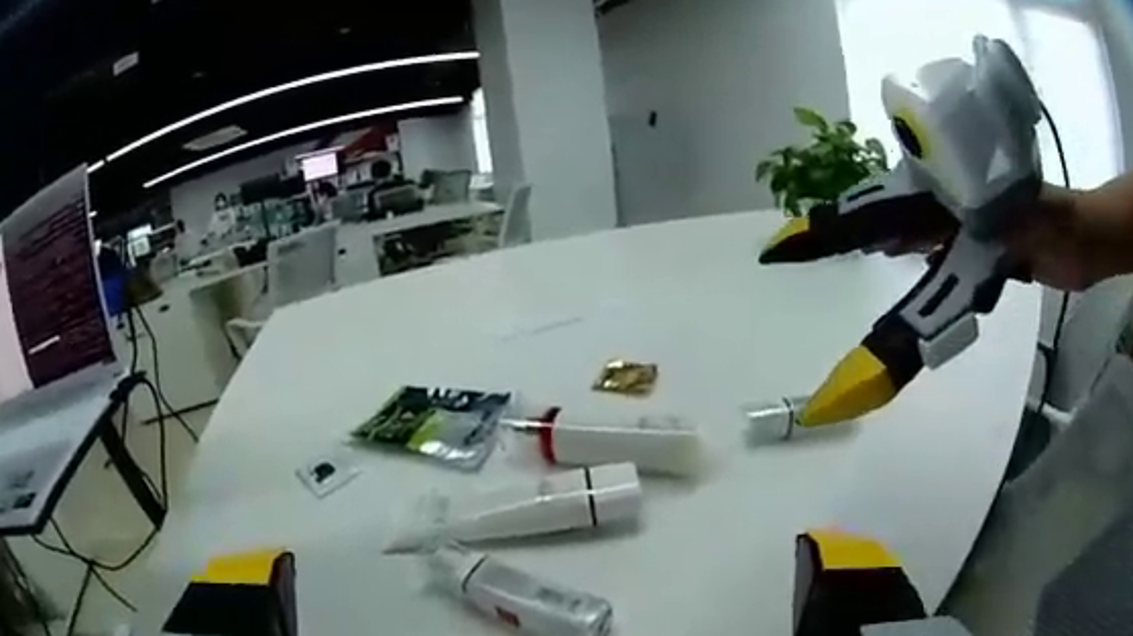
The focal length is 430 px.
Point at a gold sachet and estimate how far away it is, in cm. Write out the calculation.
Location: (621, 378)
Endpoints: (599, 377), (658, 377)
Apparent size = 658 - 599 = 59 px
Physical size ≈ 6.5 cm
Distance from the camera = focal length * physical size / apparent size = 430 * 6.5 / 59 = 47.4 cm
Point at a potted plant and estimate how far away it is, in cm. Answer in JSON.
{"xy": [822, 169], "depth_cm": 78.9}
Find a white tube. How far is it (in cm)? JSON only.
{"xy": [523, 511], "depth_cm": 28.0}
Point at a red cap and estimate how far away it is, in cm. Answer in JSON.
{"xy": [548, 437], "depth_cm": 34.3}
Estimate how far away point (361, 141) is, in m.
5.298
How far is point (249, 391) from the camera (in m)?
0.551
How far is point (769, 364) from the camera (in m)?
0.456
